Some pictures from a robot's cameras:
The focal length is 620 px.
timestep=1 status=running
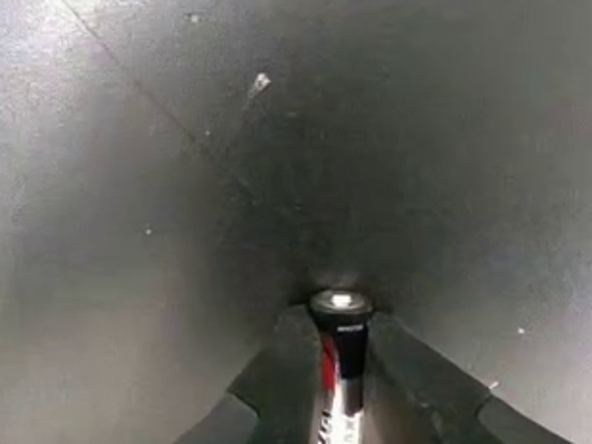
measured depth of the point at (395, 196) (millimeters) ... 97
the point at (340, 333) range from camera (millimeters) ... 97
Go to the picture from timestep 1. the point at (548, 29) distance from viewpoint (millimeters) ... 87
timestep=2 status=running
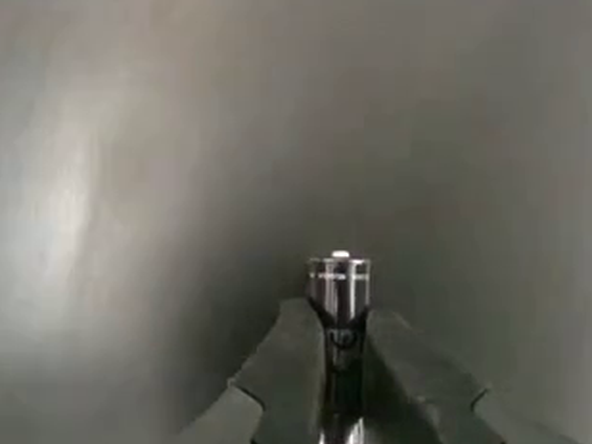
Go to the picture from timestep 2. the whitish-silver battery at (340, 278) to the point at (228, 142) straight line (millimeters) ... 30
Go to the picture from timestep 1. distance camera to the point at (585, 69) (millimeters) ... 89
